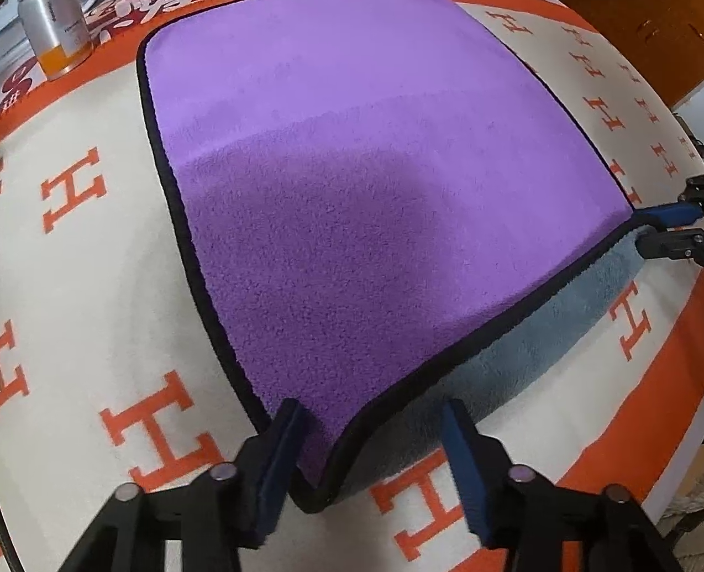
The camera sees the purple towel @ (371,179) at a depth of 0.159 m.
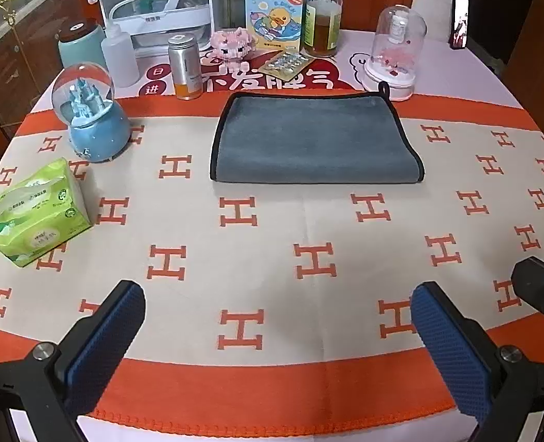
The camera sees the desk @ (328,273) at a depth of 0.358 m.
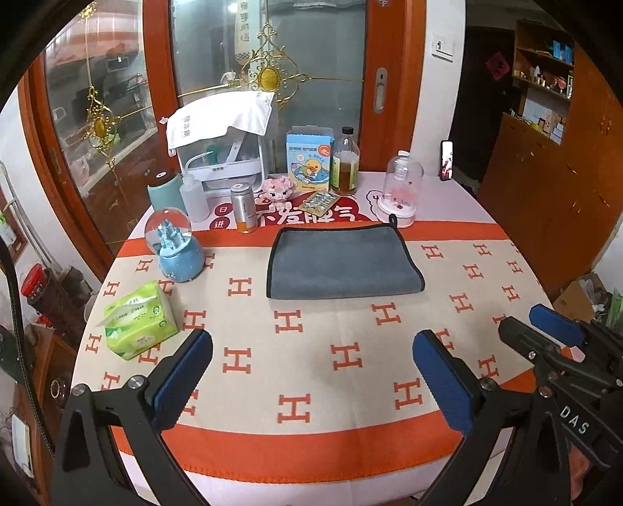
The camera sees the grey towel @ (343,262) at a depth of 0.475 m.
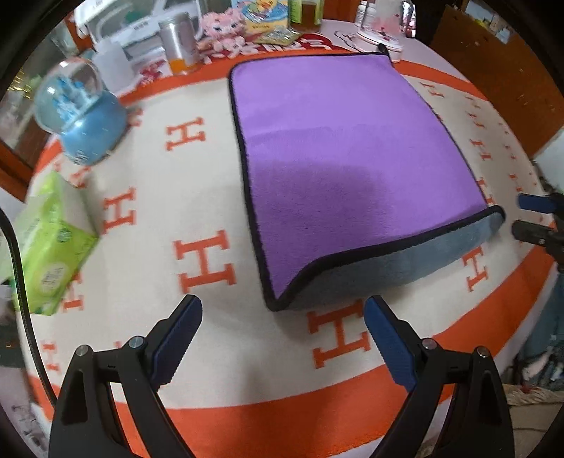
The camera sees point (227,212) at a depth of 0.175 m.
